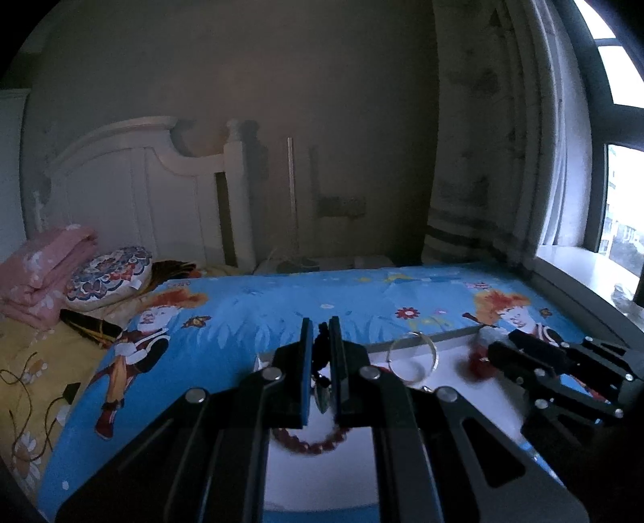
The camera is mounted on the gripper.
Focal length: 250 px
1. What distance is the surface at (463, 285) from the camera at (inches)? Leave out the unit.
17.5
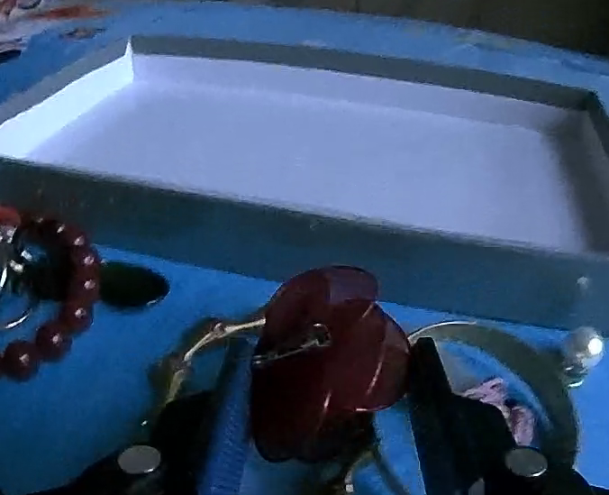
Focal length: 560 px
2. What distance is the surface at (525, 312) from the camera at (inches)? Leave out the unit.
6.8
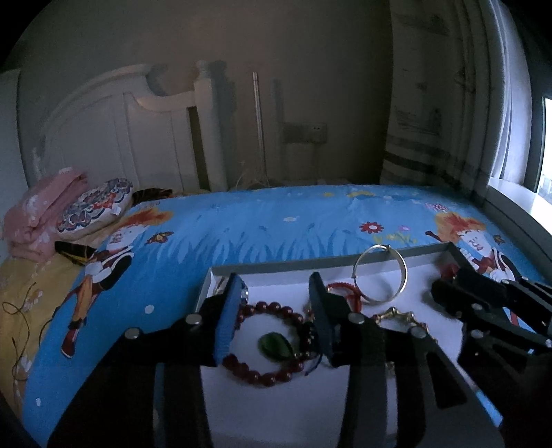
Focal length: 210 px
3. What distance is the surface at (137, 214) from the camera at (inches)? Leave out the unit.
15.0
